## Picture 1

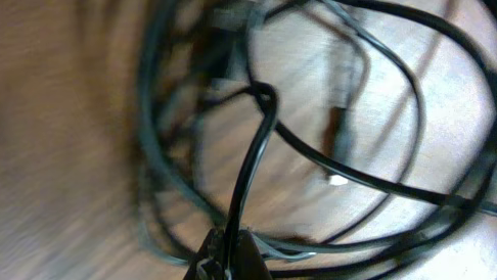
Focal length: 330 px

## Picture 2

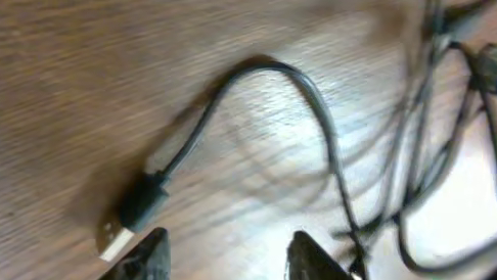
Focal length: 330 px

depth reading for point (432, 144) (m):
0.23
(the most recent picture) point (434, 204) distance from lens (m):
0.27
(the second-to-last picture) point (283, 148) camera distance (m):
0.16
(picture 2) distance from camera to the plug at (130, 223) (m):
0.11
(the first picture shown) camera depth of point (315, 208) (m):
0.18
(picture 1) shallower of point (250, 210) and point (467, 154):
point (250, 210)
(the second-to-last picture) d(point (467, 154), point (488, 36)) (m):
0.08
